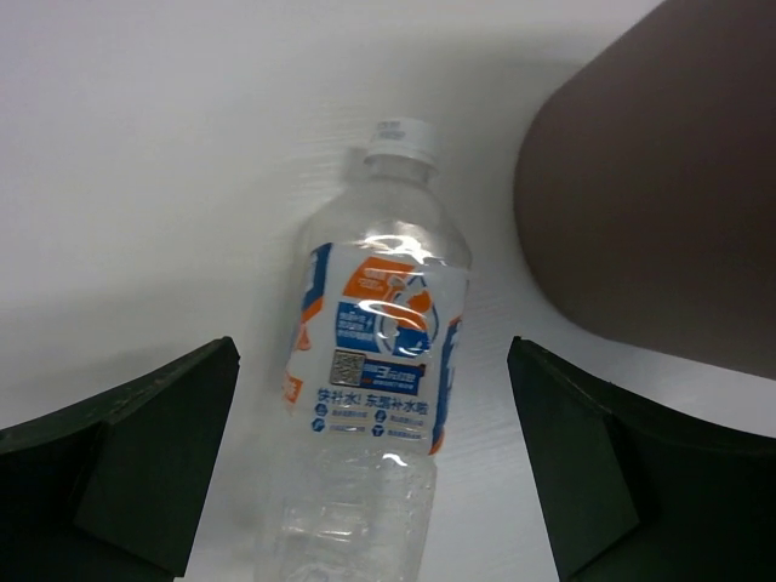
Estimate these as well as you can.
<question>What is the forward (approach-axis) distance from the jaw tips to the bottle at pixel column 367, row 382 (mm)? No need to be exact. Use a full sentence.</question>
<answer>The approach-axis offset between the TCP and the bottle at pixel column 367, row 382 is 7 millimeters.</answer>
